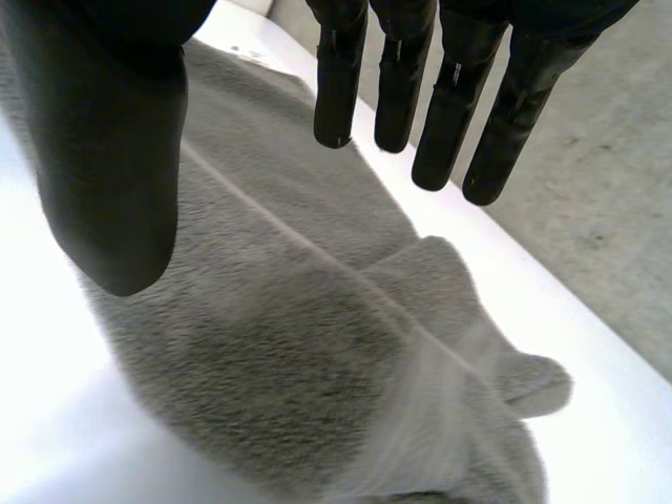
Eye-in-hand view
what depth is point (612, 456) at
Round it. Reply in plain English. Looking through the camera, point (612, 456) is about 36 centimeters away.
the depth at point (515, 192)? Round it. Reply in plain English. Measured from the camera, point (515, 192) is 62 centimeters away.
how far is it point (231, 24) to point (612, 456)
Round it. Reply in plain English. In the real scene, point (231, 24) and point (612, 456) are separated by 77 centimeters, point to point.
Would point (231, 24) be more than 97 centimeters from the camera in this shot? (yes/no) No.
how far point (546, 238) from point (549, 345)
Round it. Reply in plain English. Going straight from point (546, 238) to point (549, 345) covers 21 centimeters.
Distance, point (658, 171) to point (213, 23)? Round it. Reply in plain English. In the real scene, point (658, 171) and point (213, 23) are separated by 65 centimeters, point to point.
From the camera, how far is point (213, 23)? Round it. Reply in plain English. The z-distance from the camera to point (213, 23) is 64 centimeters.
